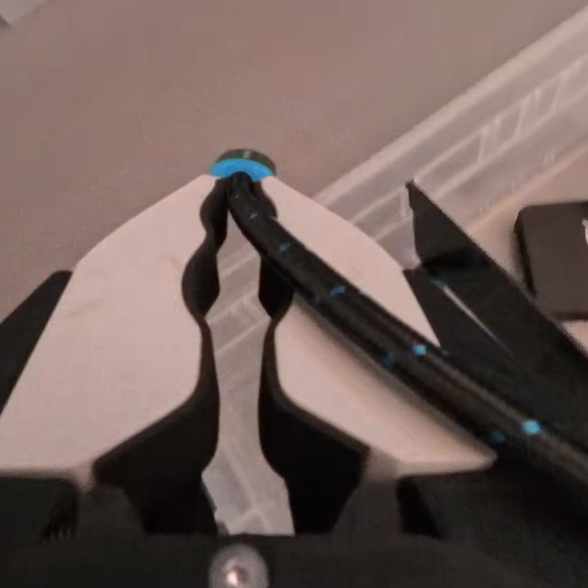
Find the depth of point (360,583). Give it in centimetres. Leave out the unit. 5.6
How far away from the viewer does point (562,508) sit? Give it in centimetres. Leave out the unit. 6.8
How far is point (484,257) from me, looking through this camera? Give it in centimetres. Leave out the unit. 21.4
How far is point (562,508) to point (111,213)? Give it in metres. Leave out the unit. 0.339
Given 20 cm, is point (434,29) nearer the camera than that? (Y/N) N
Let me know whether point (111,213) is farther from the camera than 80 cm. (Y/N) N
